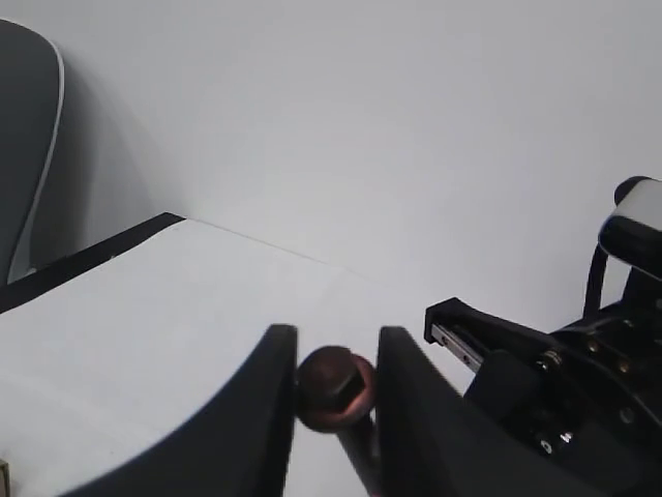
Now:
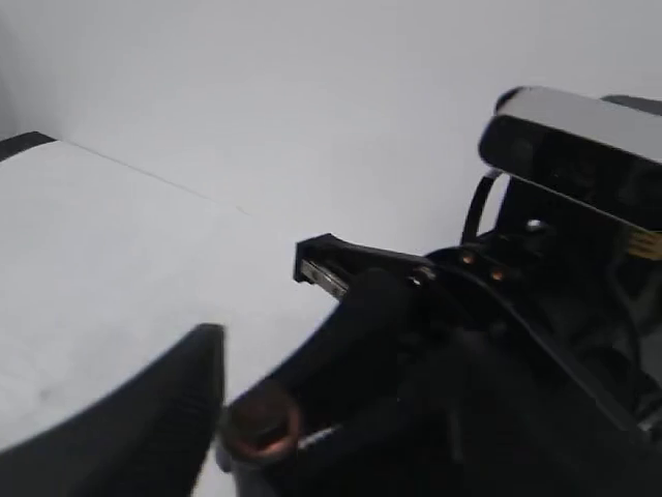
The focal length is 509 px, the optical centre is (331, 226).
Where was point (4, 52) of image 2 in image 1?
[140, 147]
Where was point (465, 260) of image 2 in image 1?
moved
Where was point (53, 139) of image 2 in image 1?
[182, 218]
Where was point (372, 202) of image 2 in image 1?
[479, 252]
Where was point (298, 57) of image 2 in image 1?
[394, 122]
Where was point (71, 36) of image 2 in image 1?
[195, 128]
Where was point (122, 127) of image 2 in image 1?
[240, 201]
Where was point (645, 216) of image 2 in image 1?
moved
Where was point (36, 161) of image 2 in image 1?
[170, 238]
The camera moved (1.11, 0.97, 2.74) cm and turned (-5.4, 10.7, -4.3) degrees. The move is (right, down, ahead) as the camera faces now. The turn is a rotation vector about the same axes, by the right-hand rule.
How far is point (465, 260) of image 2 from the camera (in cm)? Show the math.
In image 1: it moved, so can't triangulate
Depth by eye ≈ 17.0 cm
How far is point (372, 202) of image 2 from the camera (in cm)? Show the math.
In image 1: (479, 252)
Lens distortion: small
With the camera's turn undone = (479, 252) rotated by (5.4, -10.7, 4.3) degrees = (380, 211)
Parallax in y = 211 - 202 = 9 px, too small to triangulate
Depth by eye ≈ 62.6 cm
